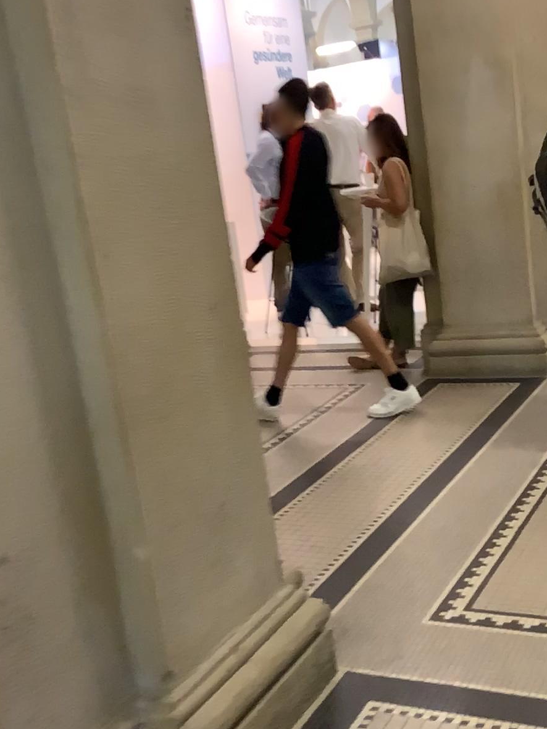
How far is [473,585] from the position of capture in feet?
10.2

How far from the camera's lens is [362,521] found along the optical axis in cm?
377

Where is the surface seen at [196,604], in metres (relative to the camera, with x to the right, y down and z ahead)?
(-0.18, 0.57, 2.35)

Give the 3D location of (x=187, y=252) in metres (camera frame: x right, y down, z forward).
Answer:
(-0.20, -0.26, 2.34)

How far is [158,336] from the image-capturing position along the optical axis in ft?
7.35

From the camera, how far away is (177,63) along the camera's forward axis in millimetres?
2312

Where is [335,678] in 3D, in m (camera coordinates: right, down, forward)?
(0.17, 0.86, 2.71)

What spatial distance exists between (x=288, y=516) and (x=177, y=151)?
1.96 metres

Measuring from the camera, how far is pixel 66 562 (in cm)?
209

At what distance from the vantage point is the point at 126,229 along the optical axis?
2.14 metres

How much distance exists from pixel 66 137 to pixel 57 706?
1.16 m

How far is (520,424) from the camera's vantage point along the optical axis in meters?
4.71

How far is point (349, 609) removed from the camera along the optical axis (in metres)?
3.10

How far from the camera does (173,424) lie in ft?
7.48
